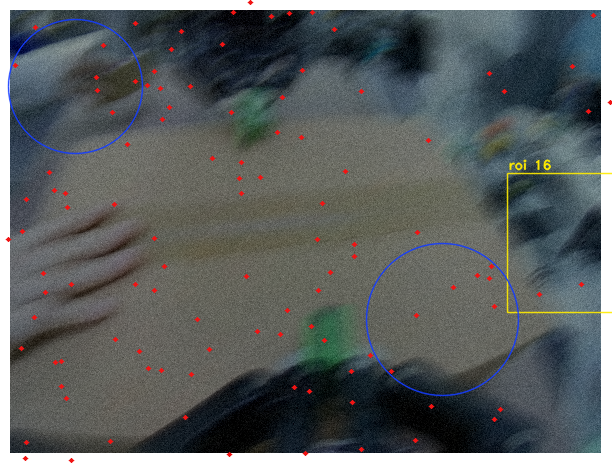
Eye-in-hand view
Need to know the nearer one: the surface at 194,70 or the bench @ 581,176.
surface at 194,70
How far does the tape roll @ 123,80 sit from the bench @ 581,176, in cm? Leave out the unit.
107.4
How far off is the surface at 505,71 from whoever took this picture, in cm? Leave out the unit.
269.3
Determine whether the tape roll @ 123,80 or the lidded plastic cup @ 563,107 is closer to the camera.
tape roll
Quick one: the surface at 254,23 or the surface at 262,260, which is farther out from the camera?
surface at 254,23
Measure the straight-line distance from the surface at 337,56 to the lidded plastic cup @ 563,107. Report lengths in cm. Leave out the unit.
168.2
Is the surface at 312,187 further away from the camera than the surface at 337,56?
nope
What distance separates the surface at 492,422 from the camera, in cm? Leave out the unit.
6.9
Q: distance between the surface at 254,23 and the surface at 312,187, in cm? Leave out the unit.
18.0
